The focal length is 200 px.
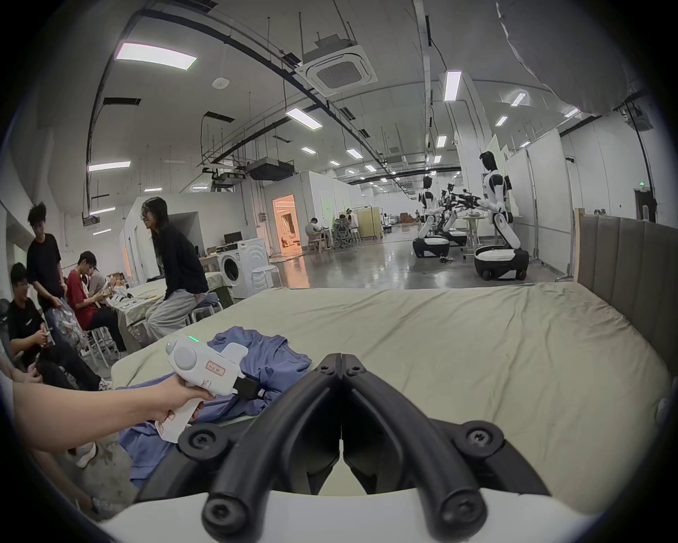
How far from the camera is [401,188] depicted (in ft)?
23.331

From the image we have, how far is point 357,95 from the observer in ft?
16.011

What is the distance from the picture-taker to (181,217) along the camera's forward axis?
5.659m

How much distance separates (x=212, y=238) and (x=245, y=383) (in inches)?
307.33

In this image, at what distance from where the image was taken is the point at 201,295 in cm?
124.9

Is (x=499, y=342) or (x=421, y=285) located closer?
(x=499, y=342)

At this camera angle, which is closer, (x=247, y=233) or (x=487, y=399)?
(x=487, y=399)

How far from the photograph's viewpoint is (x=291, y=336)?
680 millimetres

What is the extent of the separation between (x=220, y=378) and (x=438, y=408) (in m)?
0.410

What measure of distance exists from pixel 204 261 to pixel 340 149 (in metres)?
7.343

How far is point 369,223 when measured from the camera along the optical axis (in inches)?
295.64

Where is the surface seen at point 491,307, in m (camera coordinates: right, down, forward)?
(0.580, 0.137, 0.614)

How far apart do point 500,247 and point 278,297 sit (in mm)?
2632

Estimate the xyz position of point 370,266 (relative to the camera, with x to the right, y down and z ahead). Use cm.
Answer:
(62.3, -9.8, 390.0)

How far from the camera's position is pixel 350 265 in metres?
4.350

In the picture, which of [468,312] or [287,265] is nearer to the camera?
[468,312]

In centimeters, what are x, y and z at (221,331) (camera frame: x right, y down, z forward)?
(-51.7, 26.5, 76.9)

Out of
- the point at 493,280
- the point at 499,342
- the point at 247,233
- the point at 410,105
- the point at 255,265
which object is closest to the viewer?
the point at 499,342

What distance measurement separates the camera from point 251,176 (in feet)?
21.486

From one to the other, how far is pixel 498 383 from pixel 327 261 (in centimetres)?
504.3

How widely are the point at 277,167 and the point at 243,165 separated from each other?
67.63 inches

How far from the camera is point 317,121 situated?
401.7 cm

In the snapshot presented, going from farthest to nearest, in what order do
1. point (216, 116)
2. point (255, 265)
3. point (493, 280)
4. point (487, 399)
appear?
point (216, 116) > point (255, 265) > point (493, 280) > point (487, 399)
